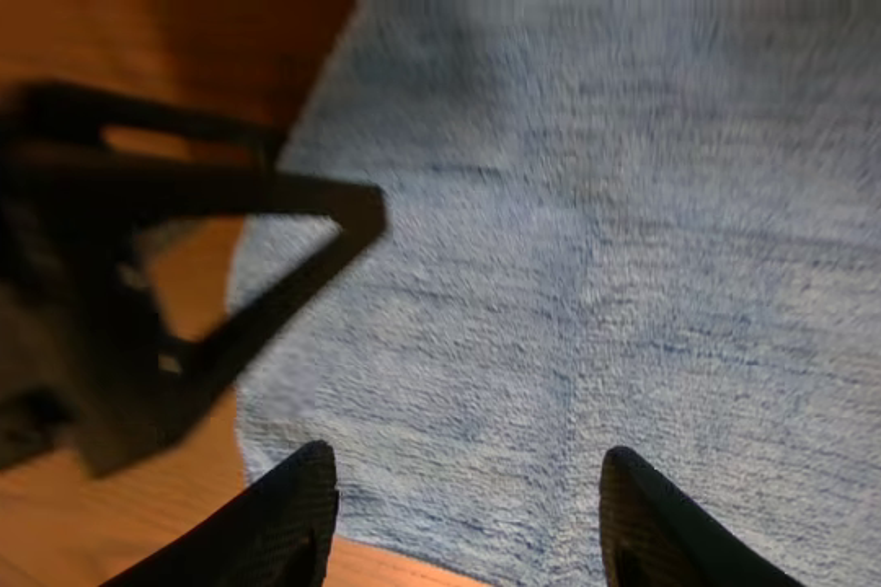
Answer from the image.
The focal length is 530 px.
fingertips to the fuzzy blue cloth located at (672,278) along approach axis: 0.101 m
the fuzzy blue cloth located at (672,278) left or right of hand: right
